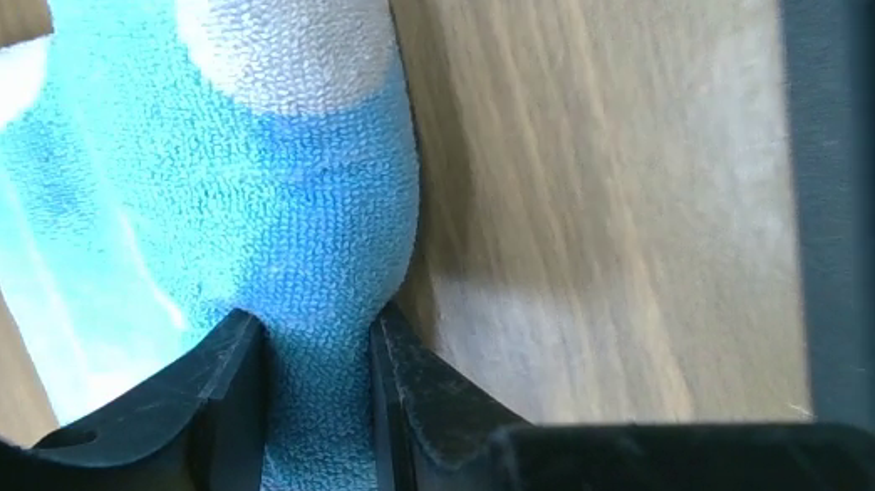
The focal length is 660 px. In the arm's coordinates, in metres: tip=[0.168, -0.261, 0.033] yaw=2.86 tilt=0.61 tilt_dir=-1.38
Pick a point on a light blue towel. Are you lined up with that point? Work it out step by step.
Light blue towel: pixel (183, 160)
Where the gripper would land, going straight down: (321, 308)
Offset right in the image ~ -0.018 m
Offset up in the image ~ 0.038 m
Image right, in the arm's axes = (cos(yaw), sin(yaw)) = (cos(2.86), sin(2.86)) = (-0.961, 0.278)
Image up, in the arm's axes = (-sin(yaw), cos(yaw)) = (-0.278, -0.961)
Move = offset right * image right + offset up * image up = -0.018 * (-0.961, 0.278) + 0.038 * (-0.278, -0.961) = (0.007, -0.042) m
Goal = tip + move = (0.168, -0.261) + (0.007, -0.042) = (0.175, -0.303) m
Distance to move = sqrt(0.007**2 + (-0.042)**2) = 0.043 m
Lined up (within 0.02 m)? 0.043 >= 0.02, so no
